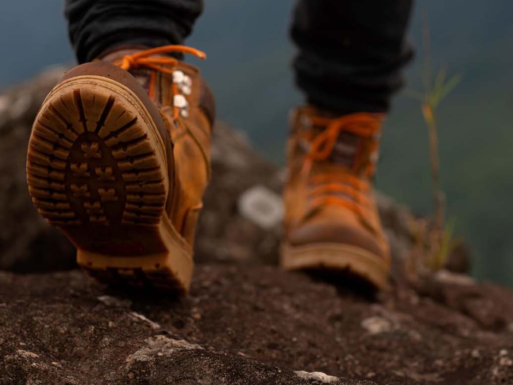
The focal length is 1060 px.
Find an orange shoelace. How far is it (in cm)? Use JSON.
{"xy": [362, 159], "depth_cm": 126.4}
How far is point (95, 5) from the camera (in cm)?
89.5
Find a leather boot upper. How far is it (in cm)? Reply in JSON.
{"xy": [179, 121], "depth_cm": 88.0}
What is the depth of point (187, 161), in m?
0.884
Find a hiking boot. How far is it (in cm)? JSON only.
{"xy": [125, 163], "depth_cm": 77.0}
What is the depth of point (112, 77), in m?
0.765
